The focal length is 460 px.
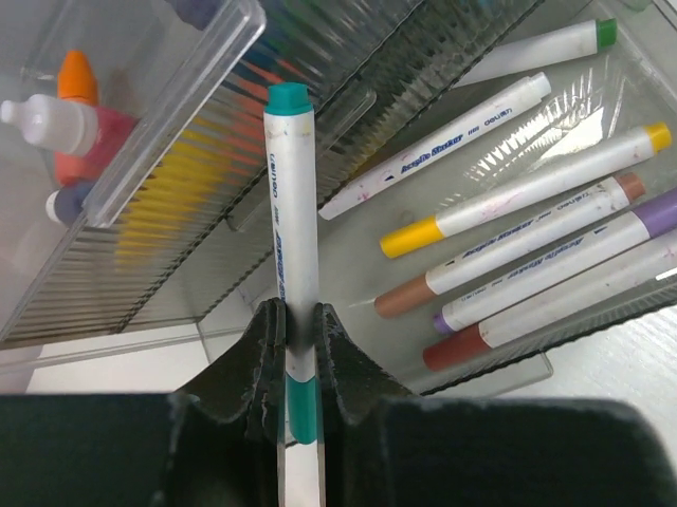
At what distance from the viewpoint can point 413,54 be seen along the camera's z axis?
0.522 feet

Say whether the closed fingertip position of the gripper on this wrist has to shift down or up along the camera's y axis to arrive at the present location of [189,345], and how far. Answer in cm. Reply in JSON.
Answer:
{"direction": "down", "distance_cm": 4.7}

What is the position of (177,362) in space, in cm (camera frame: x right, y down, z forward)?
(-11.9, 8.1, 33.0)

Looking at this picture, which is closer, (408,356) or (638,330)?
(638,330)

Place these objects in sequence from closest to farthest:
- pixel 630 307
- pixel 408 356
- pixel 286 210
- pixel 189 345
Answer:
pixel 286 210 → pixel 630 307 → pixel 408 356 → pixel 189 345

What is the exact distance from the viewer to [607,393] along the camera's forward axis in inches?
7.78

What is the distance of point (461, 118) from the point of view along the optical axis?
21.2 centimetres

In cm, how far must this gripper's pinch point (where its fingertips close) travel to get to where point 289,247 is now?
3.1

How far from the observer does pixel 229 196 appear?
0.564 ft

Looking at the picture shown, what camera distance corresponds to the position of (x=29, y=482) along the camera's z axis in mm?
28

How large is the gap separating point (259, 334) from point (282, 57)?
0.08 m

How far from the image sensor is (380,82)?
6.27 inches

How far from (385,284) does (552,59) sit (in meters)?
0.13

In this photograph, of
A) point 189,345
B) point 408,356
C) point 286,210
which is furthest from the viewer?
point 189,345

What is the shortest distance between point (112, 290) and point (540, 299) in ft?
0.59

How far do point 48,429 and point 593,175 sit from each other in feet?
0.68

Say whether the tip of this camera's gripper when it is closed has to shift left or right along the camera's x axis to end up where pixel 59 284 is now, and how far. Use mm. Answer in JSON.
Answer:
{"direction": "left", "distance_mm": 90}

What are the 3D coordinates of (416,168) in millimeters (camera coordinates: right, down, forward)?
(38, -42, 229)

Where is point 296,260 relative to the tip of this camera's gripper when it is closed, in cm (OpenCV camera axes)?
(-0.1, -1.8, -2.1)

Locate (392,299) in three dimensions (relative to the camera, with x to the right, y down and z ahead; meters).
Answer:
(0.026, 0.023, 0.230)

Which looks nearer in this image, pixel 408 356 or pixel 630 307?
pixel 630 307

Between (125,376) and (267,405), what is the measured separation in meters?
0.34

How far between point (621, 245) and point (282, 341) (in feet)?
0.48

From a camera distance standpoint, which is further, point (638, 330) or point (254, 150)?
point (638, 330)

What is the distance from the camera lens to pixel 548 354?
20.9 cm

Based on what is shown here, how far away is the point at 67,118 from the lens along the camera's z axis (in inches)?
5.56

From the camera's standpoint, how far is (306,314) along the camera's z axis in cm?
12.6
